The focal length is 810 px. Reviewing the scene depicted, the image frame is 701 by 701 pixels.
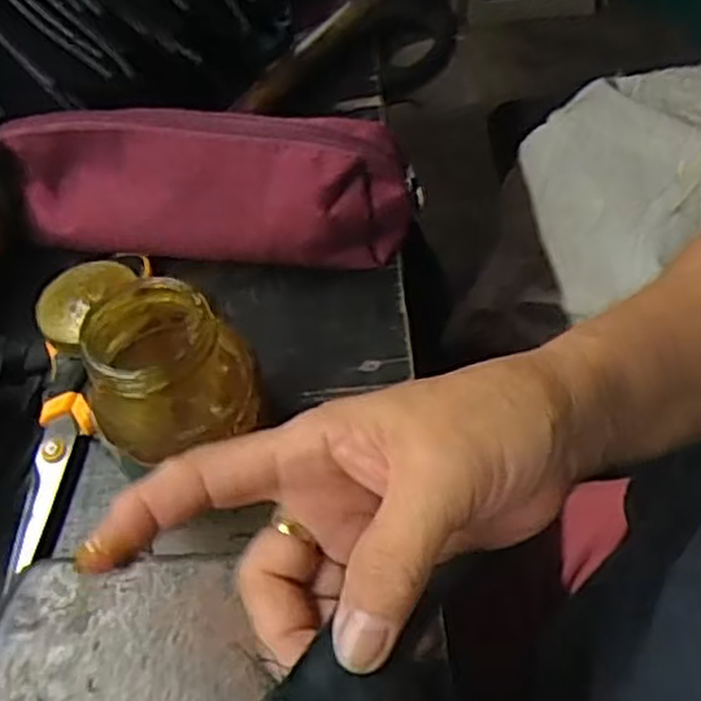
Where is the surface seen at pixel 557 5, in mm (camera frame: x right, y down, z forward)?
(425, -707, 1678)

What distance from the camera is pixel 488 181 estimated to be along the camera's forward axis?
1.562 meters

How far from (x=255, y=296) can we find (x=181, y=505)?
198mm

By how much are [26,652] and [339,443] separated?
0.160 m

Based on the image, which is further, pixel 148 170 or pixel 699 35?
pixel 699 35

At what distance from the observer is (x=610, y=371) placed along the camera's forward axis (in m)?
0.272

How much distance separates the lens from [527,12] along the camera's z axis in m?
1.726

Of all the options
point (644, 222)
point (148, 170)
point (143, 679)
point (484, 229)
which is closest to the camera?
point (143, 679)

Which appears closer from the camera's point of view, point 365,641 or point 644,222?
point 365,641

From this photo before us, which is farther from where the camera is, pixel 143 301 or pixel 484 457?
pixel 143 301

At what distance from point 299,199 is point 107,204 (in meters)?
0.108

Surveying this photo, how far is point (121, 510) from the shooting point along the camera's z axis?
24.6cm

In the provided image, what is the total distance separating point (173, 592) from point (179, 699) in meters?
0.041

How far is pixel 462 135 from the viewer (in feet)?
5.089

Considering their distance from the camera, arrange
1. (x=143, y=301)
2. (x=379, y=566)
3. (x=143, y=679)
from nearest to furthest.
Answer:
(x=379, y=566) < (x=143, y=679) < (x=143, y=301)

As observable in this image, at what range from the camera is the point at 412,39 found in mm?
1735

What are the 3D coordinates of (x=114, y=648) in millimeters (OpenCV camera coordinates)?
(-89, 112, 305)

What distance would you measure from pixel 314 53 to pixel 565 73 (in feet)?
4.309

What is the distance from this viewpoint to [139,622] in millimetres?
313

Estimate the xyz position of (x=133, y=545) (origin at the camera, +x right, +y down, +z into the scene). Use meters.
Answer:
(-0.066, 0.060, 0.247)

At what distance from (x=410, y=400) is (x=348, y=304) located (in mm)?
176

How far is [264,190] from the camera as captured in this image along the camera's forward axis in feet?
1.329

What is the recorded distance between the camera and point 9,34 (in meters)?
0.457
